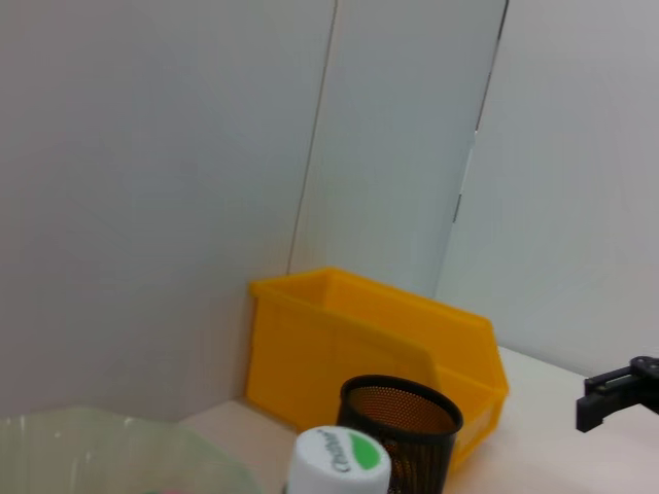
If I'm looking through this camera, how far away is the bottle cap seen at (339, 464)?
~7.4 in.
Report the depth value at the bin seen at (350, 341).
~20.4 in.
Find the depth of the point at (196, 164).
~19.0 in.
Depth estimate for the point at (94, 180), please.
~16.3 in.
